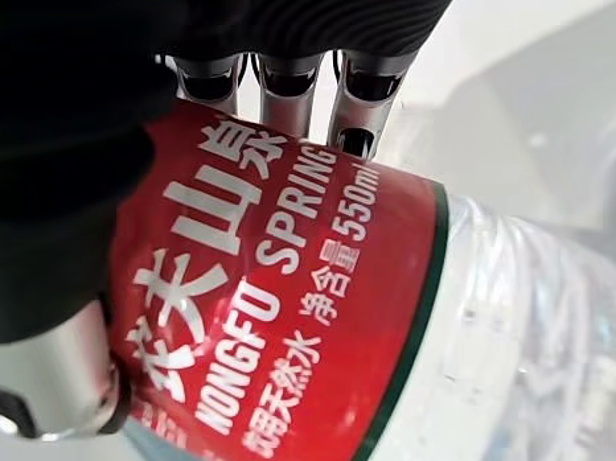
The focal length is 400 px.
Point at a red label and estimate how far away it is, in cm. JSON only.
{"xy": [271, 255], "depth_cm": 7.7}
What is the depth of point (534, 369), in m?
0.075
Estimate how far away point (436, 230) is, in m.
0.082
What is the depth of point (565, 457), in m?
0.074
